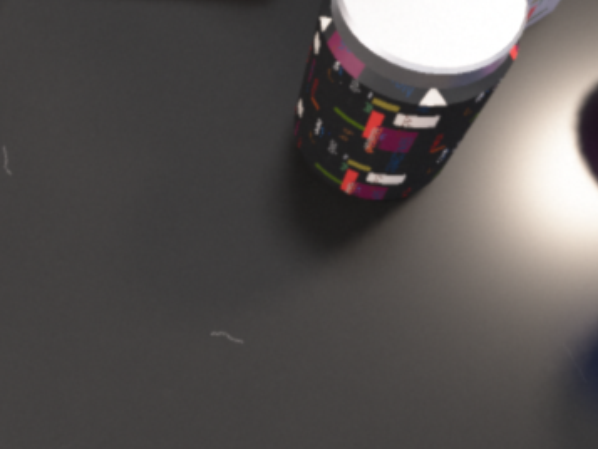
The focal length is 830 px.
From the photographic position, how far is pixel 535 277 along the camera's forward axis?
419 mm

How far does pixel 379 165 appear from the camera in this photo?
0.381 meters

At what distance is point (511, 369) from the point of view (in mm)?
402

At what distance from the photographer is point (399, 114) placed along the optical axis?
33.8cm

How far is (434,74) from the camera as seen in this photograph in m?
0.314

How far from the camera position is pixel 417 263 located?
41.4 cm
